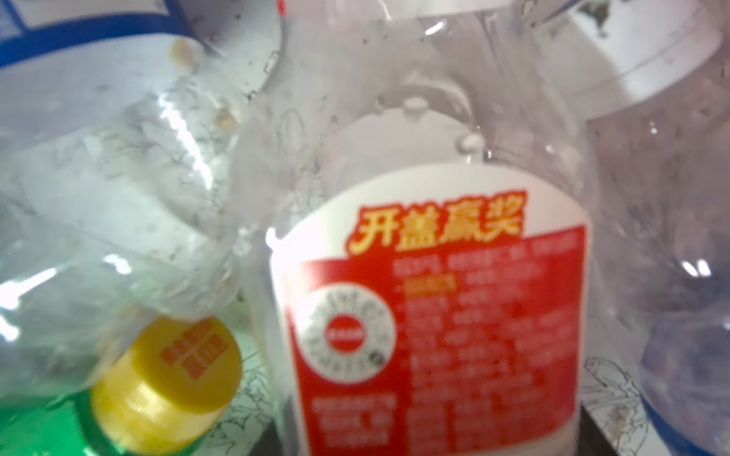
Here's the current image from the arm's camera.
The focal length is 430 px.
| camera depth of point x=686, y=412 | 3.6 inches |
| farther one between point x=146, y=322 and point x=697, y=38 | point x=146, y=322 |
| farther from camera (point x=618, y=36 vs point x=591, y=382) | point x=591, y=382 |
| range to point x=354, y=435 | 2.4 inches |
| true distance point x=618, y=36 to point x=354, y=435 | 2.9 inches |
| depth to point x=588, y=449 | 2.6 inches |
